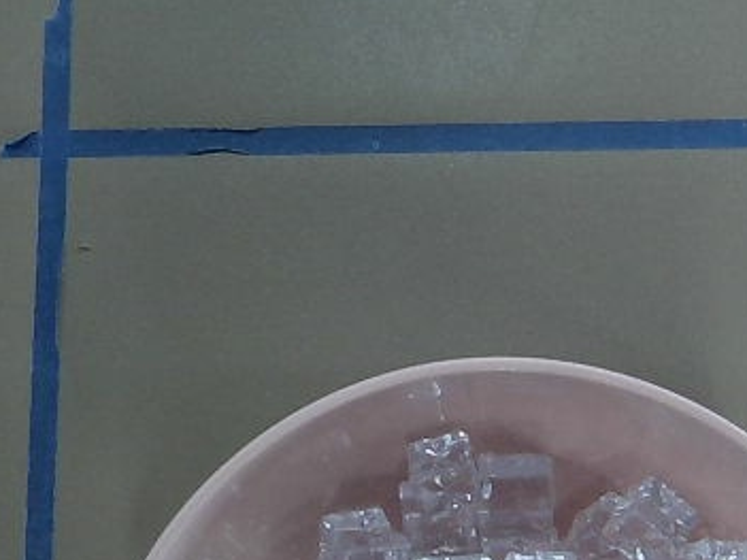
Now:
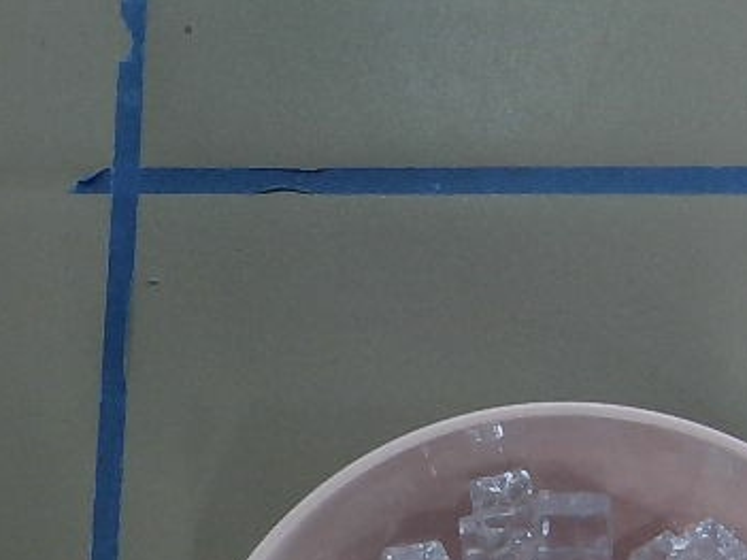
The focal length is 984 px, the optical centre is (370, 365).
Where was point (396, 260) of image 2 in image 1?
[335, 222]
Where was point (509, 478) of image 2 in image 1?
[448, 440]
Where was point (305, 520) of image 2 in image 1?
[229, 485]
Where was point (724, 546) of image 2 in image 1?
[667, 505]
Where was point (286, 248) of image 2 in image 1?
[221, 210]
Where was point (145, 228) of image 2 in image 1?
[76, 193]
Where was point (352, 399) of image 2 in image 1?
[292, 365]
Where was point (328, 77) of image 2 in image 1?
[263, 33]
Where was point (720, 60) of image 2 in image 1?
[664, 11]
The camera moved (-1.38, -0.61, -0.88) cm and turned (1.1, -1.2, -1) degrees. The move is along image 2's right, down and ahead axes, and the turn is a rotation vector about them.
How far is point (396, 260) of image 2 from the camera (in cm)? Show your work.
In image 1: (335, 222)
Lens distortion: small
Without the rotation = (335, 222) rotated by (-1.1, 1.2, 1) degrees = (358, 241)
Parallax in x = 358 - 396 = -38 px
Pixels from centre = 358 - 370 = -12 px
Depth = (focal length × move right - pixels from centre × move ahead) / parallax = (984 × (-1.38) - (-12) × (-0.88)) / (-38) = (-1357.92 - 10.56) / (-38) = -1368.48 / (-38) = 36.0 cm
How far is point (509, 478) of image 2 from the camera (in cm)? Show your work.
In image 1: (448, 440)
Lens distortion: small
Without the rotation = (448, 440) rotated by (-1.1, 1.2, 1) degrees = (467, 461)
Parallax in x = 467 - 509 = -42 px
Pixels from centre = 467 - 370 = 97 px
Depth = (focal length × move right - pixels from centre × move ahead) / parallax = (984 × (-1.38) - 97 × (-0.88)) / (-42) = (-1357.92 - (-85.36)) / (-42) = -1272.56 / (-42) = 30.3 cm
